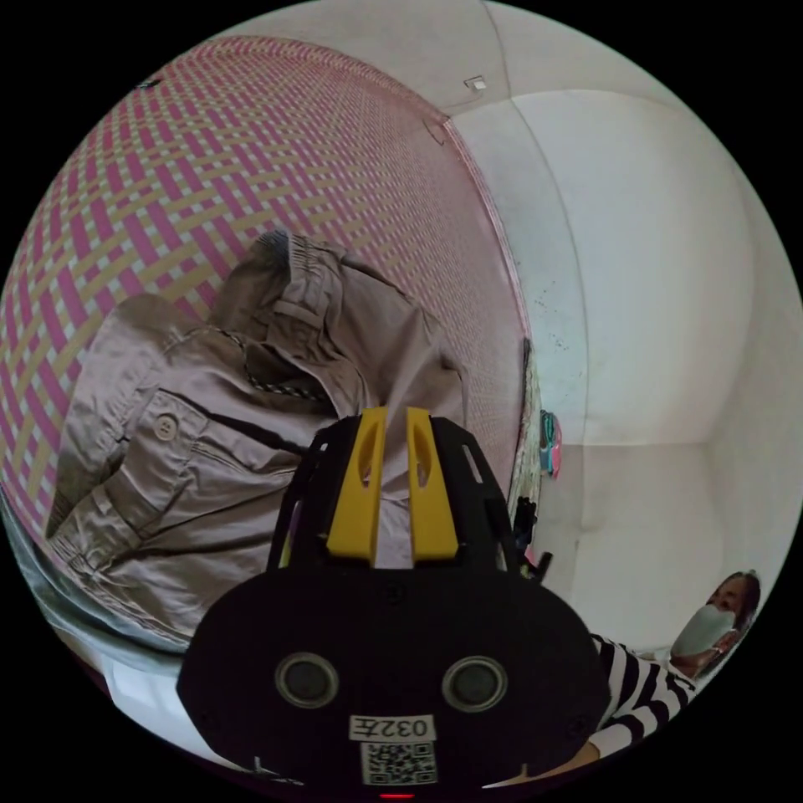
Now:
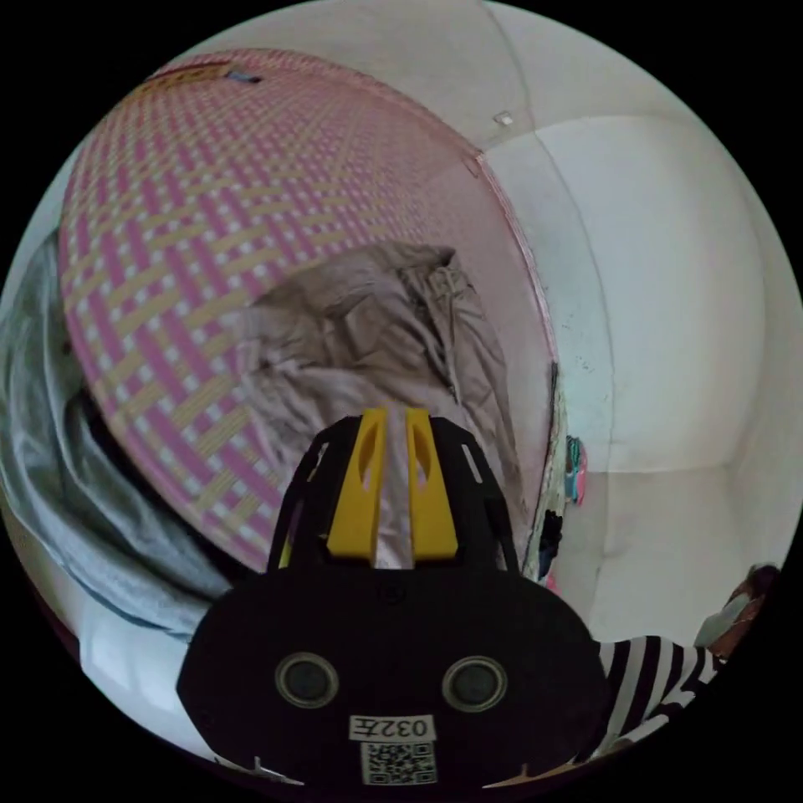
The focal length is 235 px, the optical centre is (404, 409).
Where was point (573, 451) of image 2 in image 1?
[547, 426]
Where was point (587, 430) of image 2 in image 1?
[561, 405]
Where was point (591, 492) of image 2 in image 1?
[567, 464]
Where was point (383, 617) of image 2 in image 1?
on the gripper
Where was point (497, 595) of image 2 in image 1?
on the gripper
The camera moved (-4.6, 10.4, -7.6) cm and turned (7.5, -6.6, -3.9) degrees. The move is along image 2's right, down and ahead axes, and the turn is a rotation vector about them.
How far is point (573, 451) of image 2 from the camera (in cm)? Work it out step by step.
Same point in image 1: (547, 426)
Lens distortion: too large to triangulate
Depth by eye ≈ 168.5 cm
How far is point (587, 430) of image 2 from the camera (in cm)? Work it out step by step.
Same point in image 1: (561, 405)
Lens distortion: too large to triangulate
Depth by eye ≈ 168.0 cm
